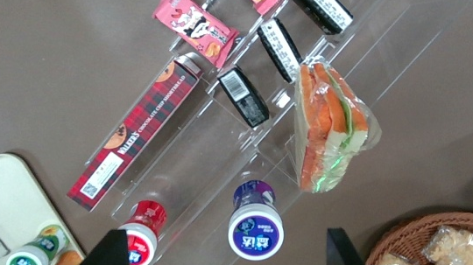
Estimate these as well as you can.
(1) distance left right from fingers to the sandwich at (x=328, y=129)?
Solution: Right: 76 millimetres
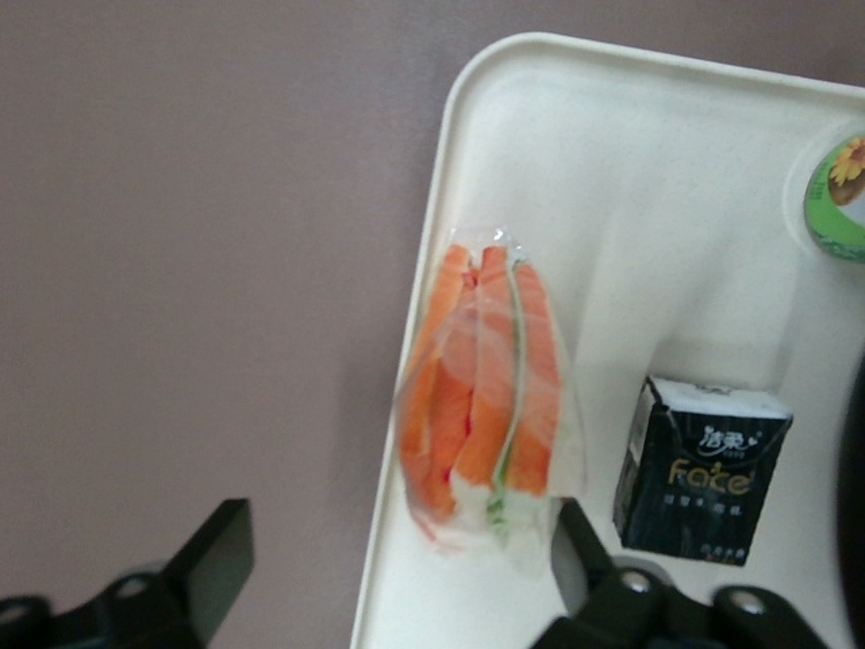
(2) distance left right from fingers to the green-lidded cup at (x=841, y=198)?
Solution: Right: 154 millimetres
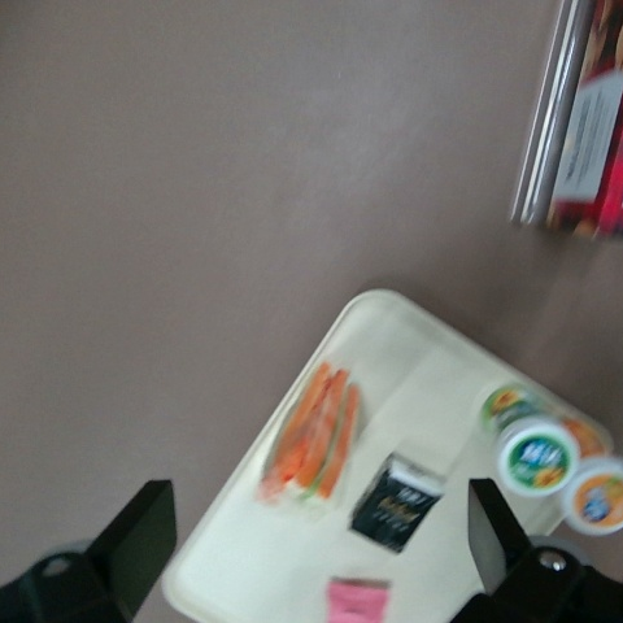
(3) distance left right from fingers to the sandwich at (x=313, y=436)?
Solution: Left: 23 millimetres
